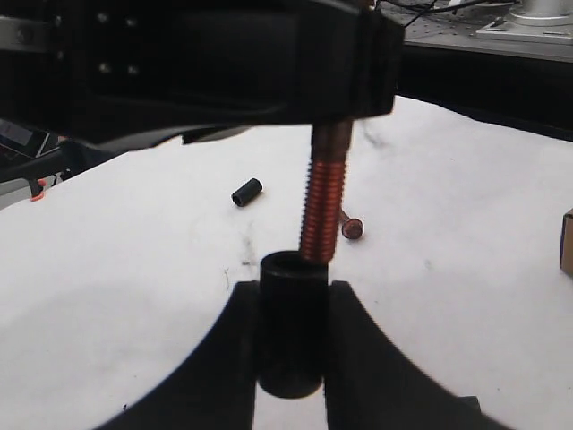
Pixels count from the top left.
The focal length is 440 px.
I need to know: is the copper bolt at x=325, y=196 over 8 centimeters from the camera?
Yes
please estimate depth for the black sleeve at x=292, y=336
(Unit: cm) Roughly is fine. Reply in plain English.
That's 11 centimeters.
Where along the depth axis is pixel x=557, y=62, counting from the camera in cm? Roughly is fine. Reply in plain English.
Estimated at 48 centimeters.
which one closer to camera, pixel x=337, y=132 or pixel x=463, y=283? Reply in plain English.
It looks like pixel x=337, y=132 is nearer.
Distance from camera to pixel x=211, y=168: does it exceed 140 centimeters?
No
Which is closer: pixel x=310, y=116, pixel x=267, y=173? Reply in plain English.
That would be pixel x=310, y=116.
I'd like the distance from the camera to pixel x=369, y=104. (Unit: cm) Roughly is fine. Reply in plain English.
Looks like 10 centimeters.
